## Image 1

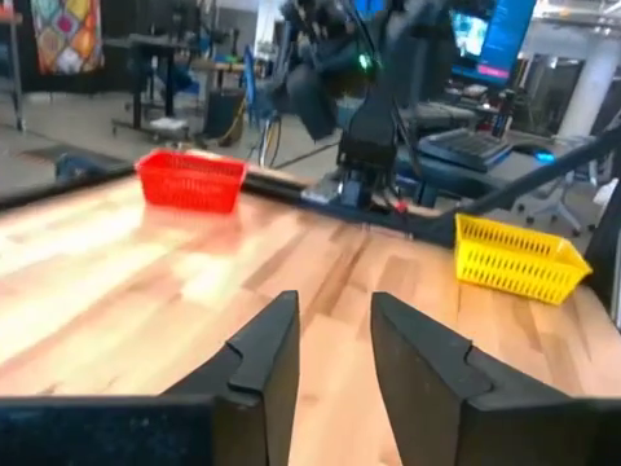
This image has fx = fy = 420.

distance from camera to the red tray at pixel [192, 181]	59 cm
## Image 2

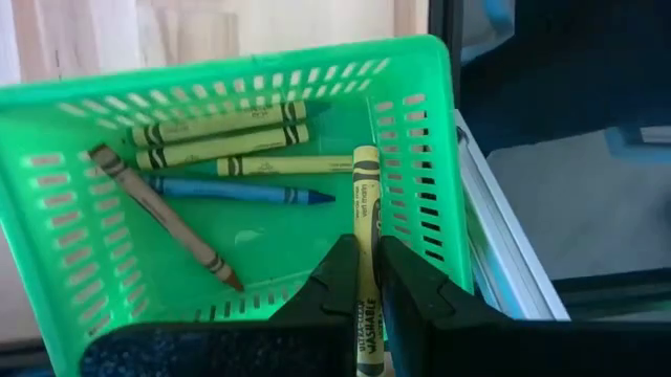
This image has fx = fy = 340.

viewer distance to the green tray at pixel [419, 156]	15 cm
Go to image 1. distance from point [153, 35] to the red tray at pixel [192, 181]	379 cm
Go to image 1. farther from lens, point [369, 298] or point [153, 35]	point [153, 35]
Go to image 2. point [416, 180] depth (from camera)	15 cm
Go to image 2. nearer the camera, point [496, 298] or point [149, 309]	point [496, 298]
